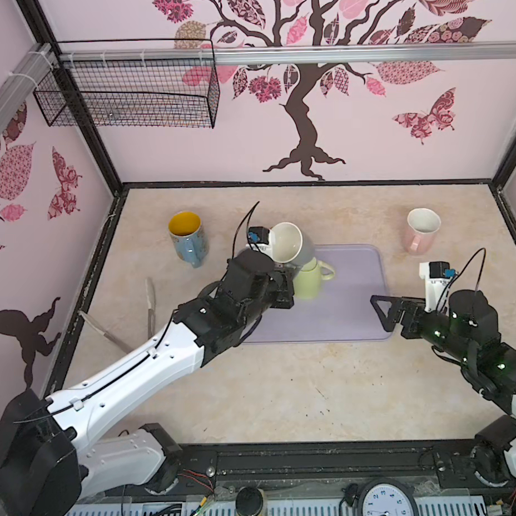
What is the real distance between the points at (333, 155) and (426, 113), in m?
0.285
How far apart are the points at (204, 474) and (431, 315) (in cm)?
50.9
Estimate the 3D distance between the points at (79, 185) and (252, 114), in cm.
50.1
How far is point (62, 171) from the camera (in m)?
1.003
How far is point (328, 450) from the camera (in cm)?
79.1
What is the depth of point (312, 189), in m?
1.243
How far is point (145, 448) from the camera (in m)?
0.616
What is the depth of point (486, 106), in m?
1.095
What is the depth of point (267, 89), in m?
1.045
